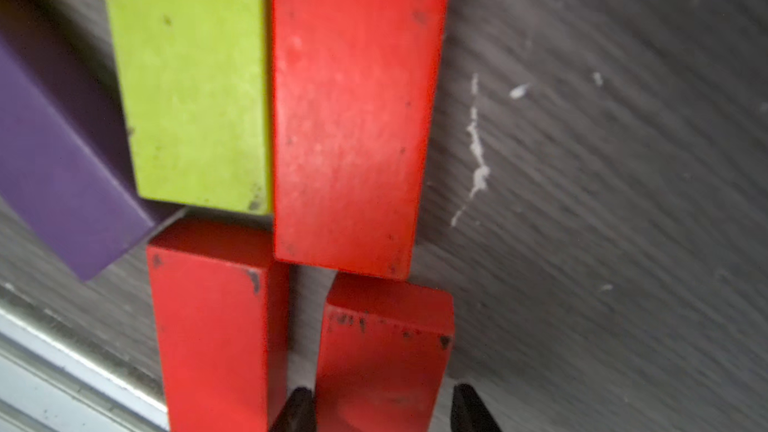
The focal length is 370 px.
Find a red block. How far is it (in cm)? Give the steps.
Location: (383, 338)
Endpoints: (316, 377), (434, 405)
Apparent size = √((434 - 316)² + (405 - 377)²) = 121 px
Actual size ≈ 2.9 cm
Depth = focal length · actual size / apparent size = 370 · 2.9 / 121 = 8.9 cm
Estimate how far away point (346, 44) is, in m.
0.061
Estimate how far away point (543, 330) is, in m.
0.091
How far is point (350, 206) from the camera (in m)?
0.071
